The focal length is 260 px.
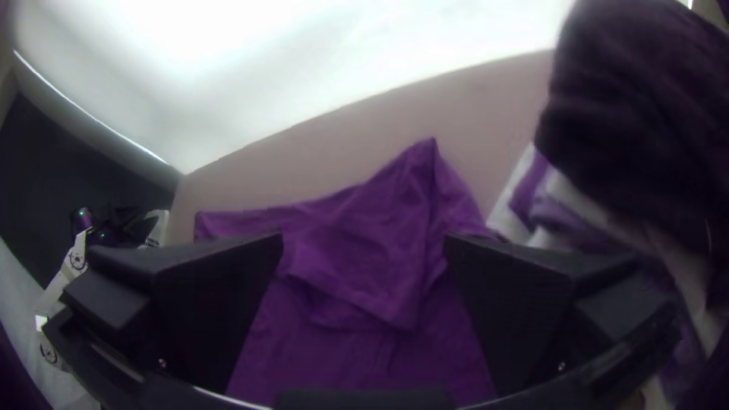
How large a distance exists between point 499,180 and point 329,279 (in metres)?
0.20

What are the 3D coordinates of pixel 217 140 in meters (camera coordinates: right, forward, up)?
(-0.474, 0.739, 0.110)

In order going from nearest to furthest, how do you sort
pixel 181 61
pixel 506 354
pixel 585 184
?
pixel 506 354 < pixel 585 184 < pixel 181 61

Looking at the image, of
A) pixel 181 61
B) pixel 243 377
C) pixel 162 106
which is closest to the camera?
pixel 243 377

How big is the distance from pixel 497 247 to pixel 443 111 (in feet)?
0.84

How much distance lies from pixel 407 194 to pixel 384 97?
0.548 ft

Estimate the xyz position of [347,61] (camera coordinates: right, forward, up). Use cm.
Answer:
(-3.4, 46.4, 21.4)

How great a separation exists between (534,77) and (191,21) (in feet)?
1.93

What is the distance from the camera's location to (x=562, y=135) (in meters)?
0.09

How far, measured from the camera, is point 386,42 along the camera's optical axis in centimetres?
41.7

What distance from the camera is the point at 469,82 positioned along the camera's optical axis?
294 millimetres

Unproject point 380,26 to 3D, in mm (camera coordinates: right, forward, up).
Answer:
(26, 392, 250)

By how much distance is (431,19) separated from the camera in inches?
14.34

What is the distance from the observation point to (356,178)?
1.062ft

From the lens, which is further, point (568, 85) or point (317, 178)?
point (317, 178)

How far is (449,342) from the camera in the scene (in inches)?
7.40

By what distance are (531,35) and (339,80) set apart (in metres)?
0.39

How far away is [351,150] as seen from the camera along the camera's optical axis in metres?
0.35

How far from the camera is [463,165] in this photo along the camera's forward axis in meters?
0.26

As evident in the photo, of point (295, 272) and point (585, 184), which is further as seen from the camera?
point (295, 272)

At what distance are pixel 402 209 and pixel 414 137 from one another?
0.312 ft

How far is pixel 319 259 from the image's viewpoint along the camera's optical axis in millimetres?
280

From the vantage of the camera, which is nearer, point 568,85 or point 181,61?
point 568,85
